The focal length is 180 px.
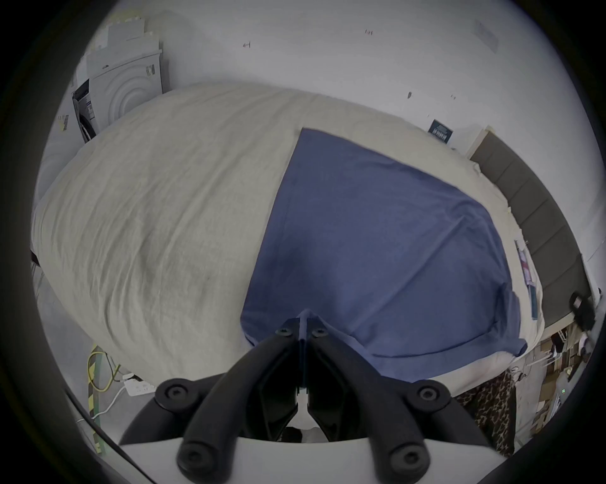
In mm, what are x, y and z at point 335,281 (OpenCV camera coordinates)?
(35, 42, 188)

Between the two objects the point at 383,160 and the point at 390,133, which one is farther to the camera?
the point at 390,133

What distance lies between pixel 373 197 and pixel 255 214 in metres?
0.190

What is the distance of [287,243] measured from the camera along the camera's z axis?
7.95 inches

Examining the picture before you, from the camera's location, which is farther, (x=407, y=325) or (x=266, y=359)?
(x=407, y=325)

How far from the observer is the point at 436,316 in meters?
0.184

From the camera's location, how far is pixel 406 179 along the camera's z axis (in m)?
0.338

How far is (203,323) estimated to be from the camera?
140 mm

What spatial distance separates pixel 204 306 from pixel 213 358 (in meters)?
0.050

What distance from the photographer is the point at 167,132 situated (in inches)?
11.74

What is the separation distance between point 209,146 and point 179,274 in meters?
0.252

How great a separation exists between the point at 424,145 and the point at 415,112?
0.472m

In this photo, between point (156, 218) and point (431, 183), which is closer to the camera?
point (156, 218)

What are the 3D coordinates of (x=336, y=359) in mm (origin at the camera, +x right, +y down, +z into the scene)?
(14, 51, 66)

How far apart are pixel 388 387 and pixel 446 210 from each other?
41.4cm

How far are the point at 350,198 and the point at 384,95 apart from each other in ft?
3.240

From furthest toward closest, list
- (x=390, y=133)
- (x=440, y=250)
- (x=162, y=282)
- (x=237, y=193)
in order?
(x=390, y=133)
(x=440, y=250)
(x=237, y=193)
(x=162, y=282)

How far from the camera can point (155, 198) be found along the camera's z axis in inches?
7.80

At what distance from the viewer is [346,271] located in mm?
197

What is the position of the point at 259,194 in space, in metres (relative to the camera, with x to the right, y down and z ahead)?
(-0.060, -0.065, 0.232)

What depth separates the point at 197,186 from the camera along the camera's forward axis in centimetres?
22.2

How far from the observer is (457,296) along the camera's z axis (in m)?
0.207

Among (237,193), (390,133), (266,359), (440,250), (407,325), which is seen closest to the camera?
(266,359)
